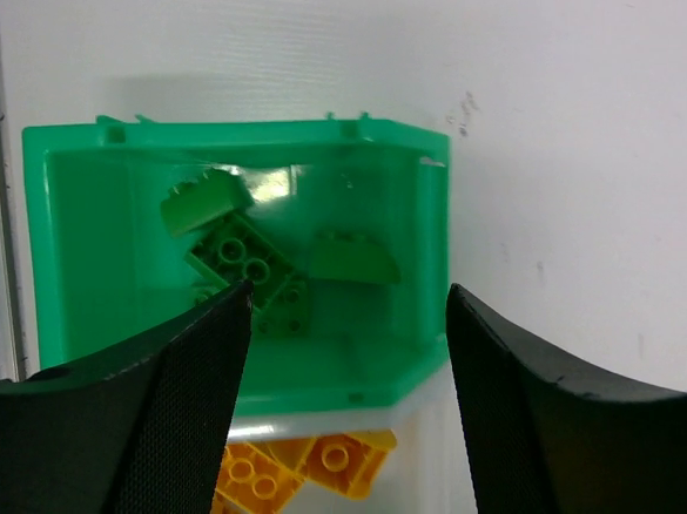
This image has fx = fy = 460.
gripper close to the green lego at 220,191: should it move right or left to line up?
Left.
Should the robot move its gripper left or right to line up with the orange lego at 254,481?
Left.
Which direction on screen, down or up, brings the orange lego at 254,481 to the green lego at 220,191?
Up.
